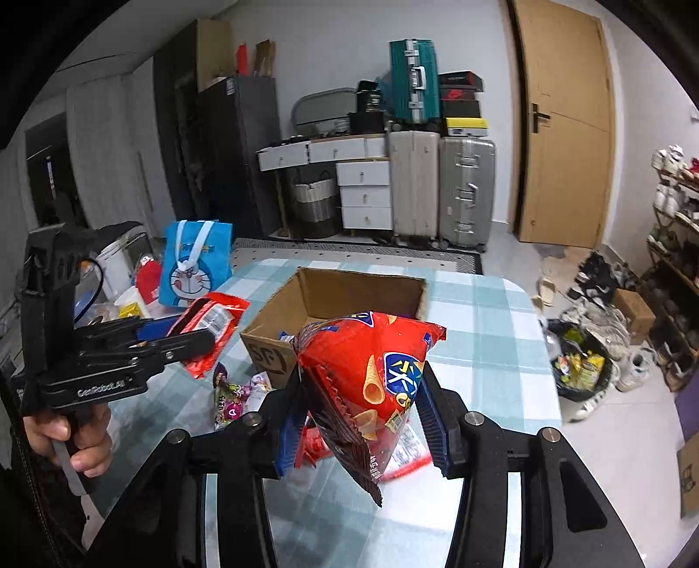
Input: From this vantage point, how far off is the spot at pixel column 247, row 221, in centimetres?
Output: 245.2 centimetres
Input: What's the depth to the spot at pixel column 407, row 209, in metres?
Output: 2.148 metres
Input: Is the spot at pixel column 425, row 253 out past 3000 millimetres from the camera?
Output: no
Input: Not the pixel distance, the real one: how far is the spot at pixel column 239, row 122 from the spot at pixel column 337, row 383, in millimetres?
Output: 2779 millimetres
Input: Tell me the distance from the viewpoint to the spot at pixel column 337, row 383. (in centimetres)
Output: 9.6 centimetres
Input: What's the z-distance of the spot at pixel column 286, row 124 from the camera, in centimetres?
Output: 244.9 centimetres
